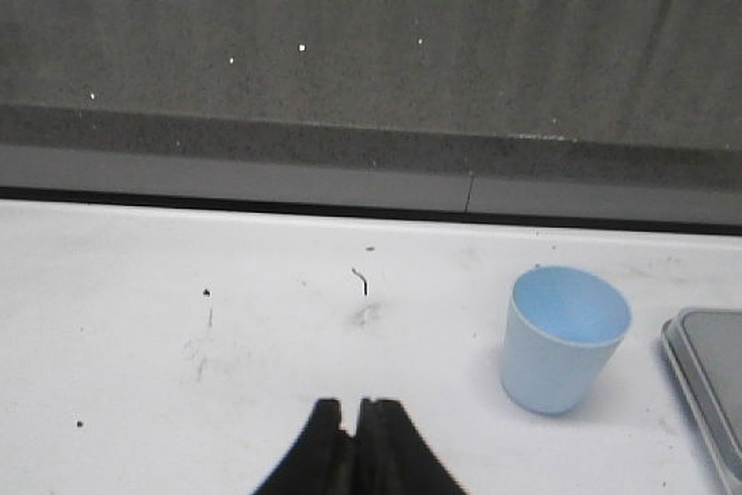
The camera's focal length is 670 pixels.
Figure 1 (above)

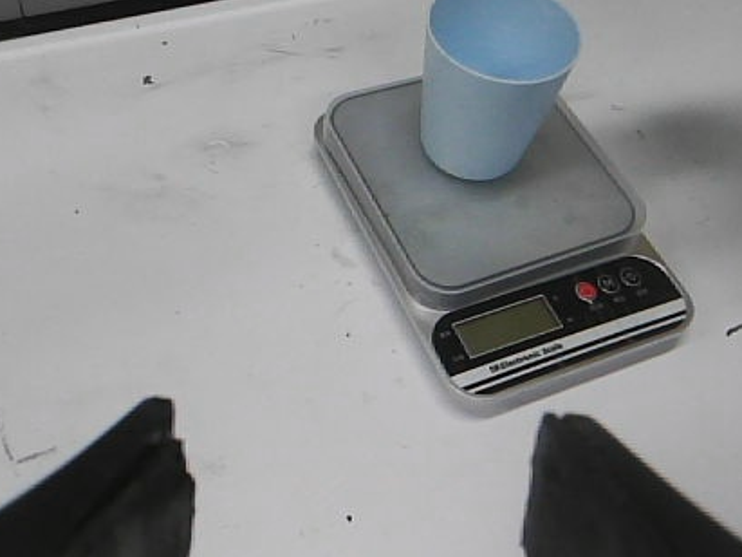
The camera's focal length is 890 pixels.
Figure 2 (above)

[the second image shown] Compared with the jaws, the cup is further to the right in the image.
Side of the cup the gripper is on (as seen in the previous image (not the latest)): left
